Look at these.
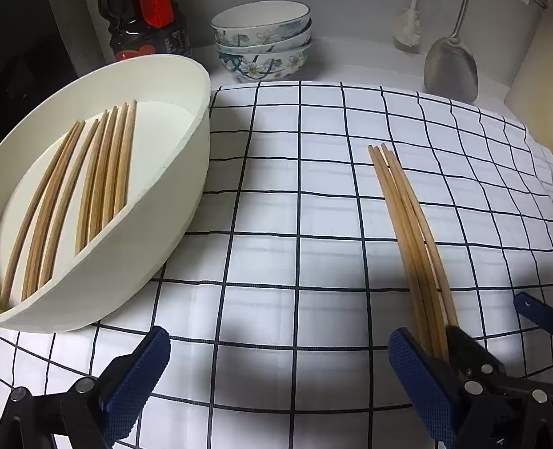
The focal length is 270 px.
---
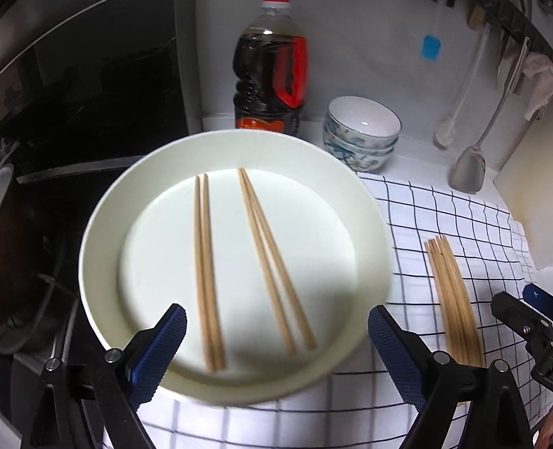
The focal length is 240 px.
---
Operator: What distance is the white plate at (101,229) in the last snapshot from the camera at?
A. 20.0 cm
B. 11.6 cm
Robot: A. 20.0 cm
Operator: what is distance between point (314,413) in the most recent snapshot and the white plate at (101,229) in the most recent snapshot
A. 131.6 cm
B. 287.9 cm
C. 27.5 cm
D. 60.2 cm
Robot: C. 27.5 cm
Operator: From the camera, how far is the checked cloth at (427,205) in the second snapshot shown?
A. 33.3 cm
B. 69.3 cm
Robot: A. 33.3 cm
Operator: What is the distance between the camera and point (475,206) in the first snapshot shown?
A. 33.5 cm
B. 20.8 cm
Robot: B. 20.8 cm
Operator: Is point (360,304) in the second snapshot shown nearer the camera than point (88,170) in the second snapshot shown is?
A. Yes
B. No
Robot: A. Yes
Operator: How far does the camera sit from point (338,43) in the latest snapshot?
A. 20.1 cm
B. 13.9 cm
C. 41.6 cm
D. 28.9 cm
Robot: D. 28.9 cm
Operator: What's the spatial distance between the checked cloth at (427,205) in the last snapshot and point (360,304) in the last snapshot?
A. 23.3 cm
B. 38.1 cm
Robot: A. 23.3 cm
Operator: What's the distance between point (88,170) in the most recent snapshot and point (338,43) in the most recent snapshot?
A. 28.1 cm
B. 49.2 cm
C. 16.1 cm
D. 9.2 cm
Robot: B. 49.2 cm
